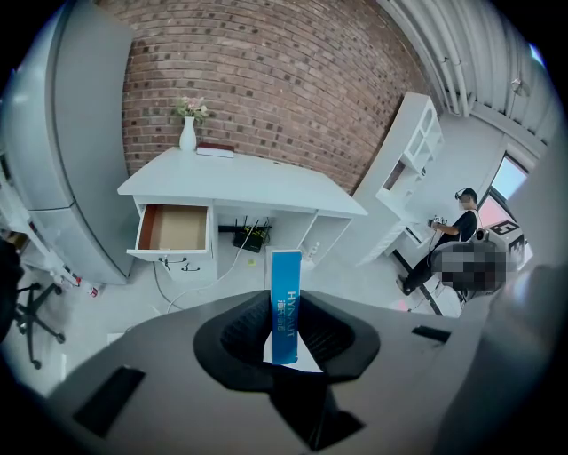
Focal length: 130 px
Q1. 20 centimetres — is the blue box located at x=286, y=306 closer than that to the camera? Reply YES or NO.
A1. YES

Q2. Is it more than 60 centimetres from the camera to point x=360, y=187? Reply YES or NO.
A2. YES

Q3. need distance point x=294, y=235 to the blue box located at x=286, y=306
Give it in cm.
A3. 85.9 centimetres

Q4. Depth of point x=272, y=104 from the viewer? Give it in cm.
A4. 73.3 centimetres

